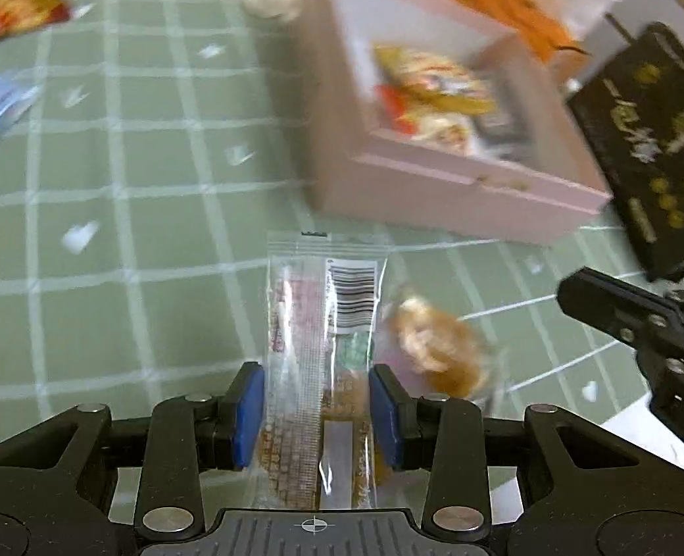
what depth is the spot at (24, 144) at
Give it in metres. Maybe 0.223 metres.
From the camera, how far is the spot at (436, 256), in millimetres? Maybe 304 millimetres.
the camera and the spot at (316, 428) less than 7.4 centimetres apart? Nope
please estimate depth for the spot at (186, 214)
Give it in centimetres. 24.7 centimetres, roughly.
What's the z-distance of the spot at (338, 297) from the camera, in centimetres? It's roughly 16.9 centimetres from the lens.
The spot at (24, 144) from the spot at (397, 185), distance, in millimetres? That's roughly 211 millimetres.
